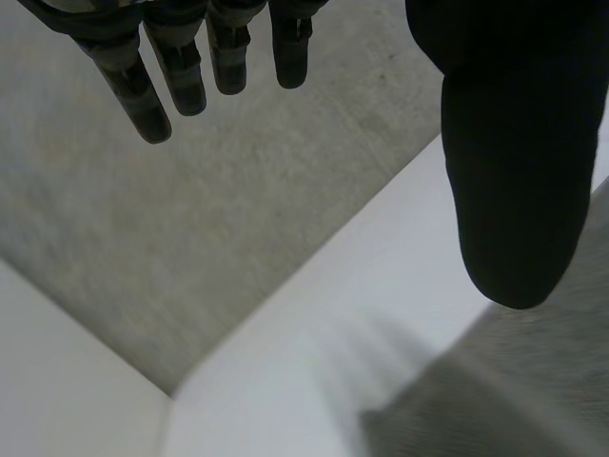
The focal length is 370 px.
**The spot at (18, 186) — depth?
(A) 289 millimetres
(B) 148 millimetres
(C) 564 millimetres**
(C)

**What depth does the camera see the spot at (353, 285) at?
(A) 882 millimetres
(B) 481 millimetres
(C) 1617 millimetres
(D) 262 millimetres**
(B)

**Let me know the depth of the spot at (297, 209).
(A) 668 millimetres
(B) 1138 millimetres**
(A)

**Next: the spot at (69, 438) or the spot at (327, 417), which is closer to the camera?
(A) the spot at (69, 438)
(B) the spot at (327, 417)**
(B)

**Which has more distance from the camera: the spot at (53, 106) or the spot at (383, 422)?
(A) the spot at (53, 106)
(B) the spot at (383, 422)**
(A)

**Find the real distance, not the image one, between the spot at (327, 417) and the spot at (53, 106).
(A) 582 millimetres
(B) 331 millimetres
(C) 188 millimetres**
(A)

